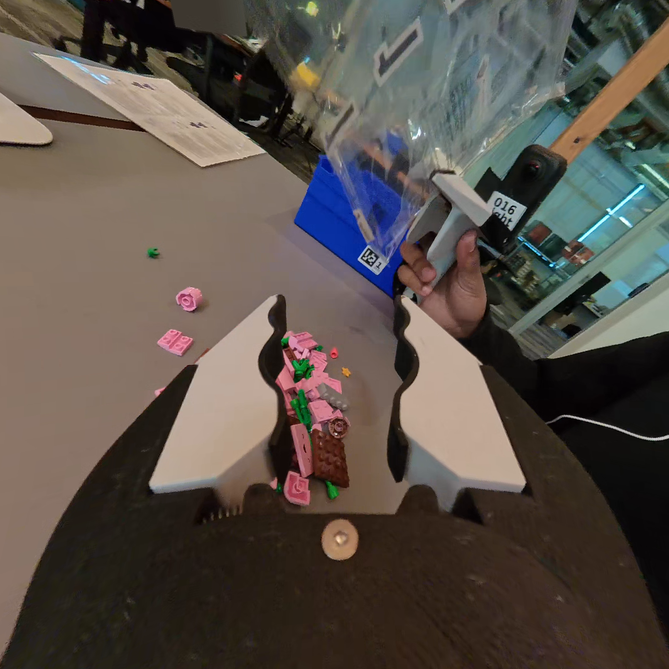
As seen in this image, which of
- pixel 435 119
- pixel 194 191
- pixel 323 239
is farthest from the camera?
pixel 323 239

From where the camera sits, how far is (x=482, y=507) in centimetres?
5.8

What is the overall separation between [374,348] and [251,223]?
0.224m

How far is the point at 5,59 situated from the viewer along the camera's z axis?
0.340 meters

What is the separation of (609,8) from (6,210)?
5.000m

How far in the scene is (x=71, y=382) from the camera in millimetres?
168

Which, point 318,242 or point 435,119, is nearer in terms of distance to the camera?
point 435,119

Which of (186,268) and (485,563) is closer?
(485,563)

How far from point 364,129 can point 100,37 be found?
8.499ft

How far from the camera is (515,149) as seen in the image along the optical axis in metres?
4.664

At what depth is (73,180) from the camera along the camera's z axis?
10.73 inches

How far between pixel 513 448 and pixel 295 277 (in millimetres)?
327

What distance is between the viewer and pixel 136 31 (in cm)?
192.3

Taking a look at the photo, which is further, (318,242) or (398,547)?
(318,242)

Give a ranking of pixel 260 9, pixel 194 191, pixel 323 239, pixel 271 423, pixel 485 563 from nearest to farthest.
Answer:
pixel 485 563
pixel 271 423
pixel 260 9
pixel 194 191
pixel 323 239

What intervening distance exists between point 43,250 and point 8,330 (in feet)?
0.236

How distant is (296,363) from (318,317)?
103 millimetres

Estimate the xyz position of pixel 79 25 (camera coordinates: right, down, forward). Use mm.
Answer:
(-2154, -2629, 2660)

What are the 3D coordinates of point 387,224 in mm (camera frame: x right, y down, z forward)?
(36, -74, 205)

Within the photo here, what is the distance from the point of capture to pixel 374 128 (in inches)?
6.15

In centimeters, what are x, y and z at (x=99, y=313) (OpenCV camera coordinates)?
(-14.8, -1.4, 20.3)

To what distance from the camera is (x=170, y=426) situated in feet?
0.247

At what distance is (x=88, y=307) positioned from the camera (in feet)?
0.660
